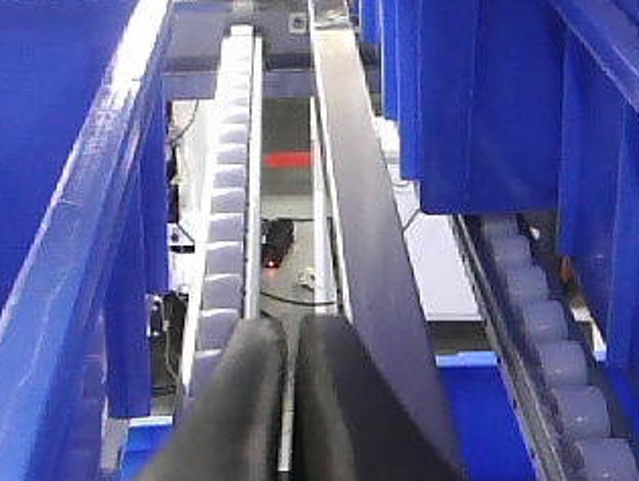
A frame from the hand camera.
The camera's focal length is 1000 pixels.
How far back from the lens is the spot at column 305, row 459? 9 cm
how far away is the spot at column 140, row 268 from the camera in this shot 46 cm
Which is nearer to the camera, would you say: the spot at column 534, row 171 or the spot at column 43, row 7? the spot at column 43, row 7
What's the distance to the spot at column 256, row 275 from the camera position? 61 cm
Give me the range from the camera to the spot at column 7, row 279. 56 cm
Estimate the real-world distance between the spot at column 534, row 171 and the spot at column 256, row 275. 18 cm
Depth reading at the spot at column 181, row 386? 51 cm
